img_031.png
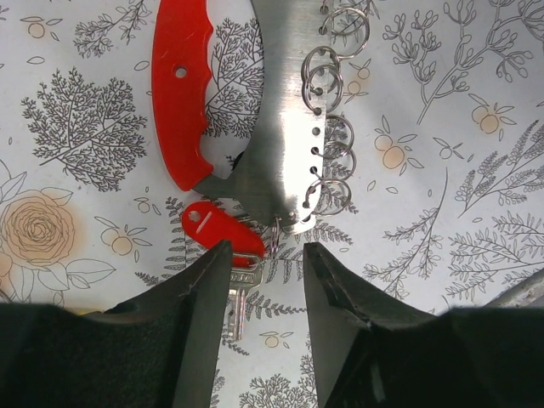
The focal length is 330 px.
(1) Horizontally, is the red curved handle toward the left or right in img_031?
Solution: left
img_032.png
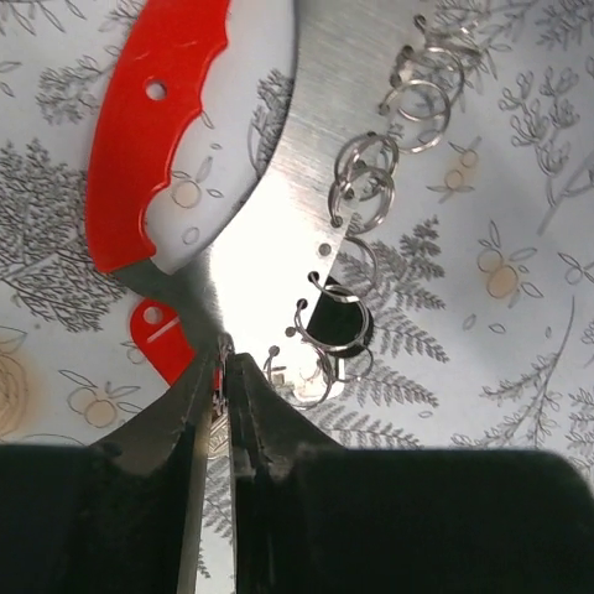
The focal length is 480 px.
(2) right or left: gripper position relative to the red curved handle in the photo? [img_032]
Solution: right
